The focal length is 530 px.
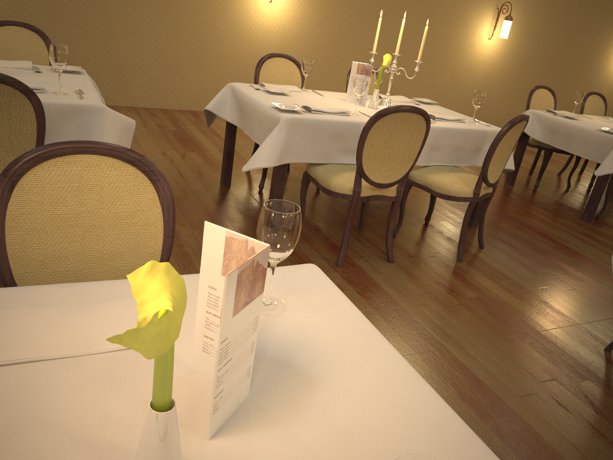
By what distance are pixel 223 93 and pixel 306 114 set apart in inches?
33.0

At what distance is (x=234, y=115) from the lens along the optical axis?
11.8 ft

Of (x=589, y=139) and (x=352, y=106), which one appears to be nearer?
(x=352, y=106)

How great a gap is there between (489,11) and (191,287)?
7.48 meters

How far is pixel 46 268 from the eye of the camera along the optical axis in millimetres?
1312

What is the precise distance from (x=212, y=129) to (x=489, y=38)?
4.42 meters

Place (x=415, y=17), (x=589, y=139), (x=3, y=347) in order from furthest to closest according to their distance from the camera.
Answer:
1. (x=415, y=17)
2. (x=589, y=139)
3. (x=3, y=347)

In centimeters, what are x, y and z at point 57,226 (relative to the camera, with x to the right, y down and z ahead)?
(-61, -1, 130)

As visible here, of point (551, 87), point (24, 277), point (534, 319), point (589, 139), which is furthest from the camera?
point (551, 87)

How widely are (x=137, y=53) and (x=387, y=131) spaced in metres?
3.87

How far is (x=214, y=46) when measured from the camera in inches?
234

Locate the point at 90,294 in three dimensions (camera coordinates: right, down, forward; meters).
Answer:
(-0.43, 0.13, 1.06)

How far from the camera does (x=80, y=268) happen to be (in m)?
1.35

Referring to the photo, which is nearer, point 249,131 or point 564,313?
point 564,313

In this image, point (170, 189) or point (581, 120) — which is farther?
point (581, 120)

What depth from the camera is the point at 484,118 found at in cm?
813

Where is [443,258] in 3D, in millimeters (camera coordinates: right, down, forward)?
(881, 182, 3403)

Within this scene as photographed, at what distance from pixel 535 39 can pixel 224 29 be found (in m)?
4.79

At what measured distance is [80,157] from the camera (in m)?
1.31

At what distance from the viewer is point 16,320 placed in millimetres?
915

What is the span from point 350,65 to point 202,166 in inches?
128

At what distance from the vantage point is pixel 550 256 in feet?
12.2

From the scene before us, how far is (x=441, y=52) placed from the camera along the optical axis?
7.29 m
